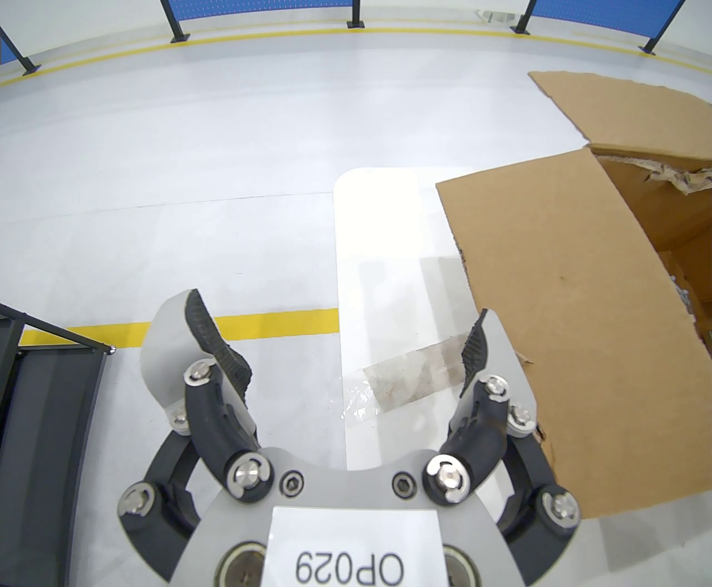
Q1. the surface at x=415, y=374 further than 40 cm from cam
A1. No

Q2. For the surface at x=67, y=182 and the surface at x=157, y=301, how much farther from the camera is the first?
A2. 27.2 cm

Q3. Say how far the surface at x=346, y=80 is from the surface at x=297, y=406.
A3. 192.2 cm

